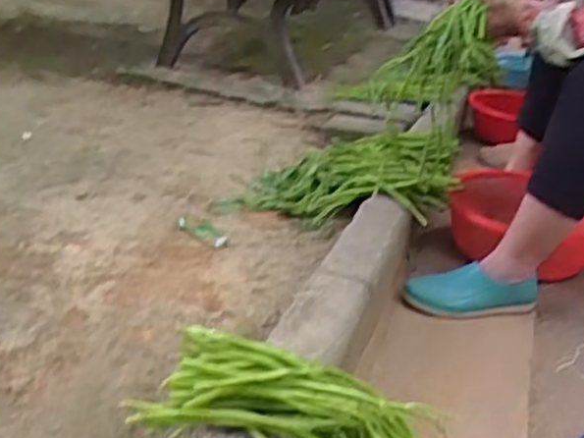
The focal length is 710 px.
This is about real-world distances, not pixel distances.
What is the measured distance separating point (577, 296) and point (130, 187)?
92.2 cm

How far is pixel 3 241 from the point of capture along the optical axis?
4.060 ft

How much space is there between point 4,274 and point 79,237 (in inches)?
7.65

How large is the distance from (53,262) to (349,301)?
48.5 cm

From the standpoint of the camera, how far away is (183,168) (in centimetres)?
165.9

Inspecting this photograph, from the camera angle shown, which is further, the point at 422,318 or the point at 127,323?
the point at 422,318

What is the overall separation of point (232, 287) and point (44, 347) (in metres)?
0.312

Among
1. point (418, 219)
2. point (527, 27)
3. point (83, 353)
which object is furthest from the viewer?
point (418, 219)

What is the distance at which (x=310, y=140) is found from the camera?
195.7cm

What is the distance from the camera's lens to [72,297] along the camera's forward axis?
1.079 metres

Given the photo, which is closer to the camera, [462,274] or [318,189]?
[462,274]

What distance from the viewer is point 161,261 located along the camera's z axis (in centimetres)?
122.2

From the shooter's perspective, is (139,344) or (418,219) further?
(418,219)

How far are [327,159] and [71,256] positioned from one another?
0.571 m

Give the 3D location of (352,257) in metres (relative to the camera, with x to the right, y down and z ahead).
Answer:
(0.095, 0.060, 1.102)

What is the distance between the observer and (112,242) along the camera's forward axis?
1.260 meters

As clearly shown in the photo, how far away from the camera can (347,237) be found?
3.907ft

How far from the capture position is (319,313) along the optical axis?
94.3 cm

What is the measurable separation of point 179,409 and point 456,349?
0.602 meters

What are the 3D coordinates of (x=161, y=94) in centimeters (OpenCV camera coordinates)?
(-40.8, -38.8, 229.4)

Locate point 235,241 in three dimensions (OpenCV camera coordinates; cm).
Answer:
(-10.4, 4.1, 131.7)

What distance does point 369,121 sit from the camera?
200.7 centimetres

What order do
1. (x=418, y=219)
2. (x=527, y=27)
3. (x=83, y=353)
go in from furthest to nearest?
(x=418, y=219), (x=527, y=27), (x=83, y=353)
